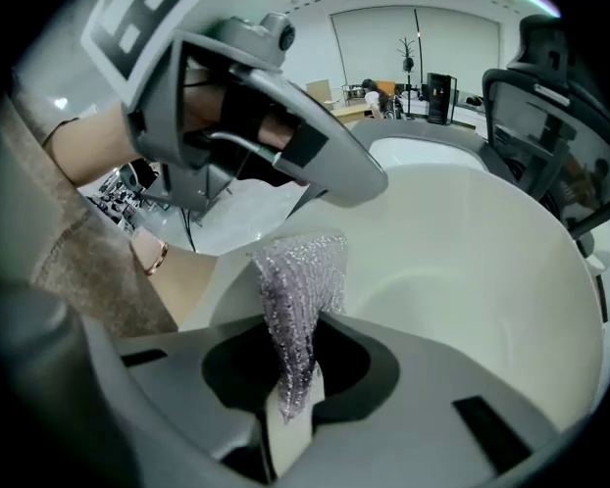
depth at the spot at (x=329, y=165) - 3.0 inches
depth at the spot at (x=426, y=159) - 11.6 inches
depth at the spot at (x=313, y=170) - 3.1 inches
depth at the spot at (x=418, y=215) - 4.5 inches
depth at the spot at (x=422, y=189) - 4.1 inches
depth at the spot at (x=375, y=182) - 3.4 inches
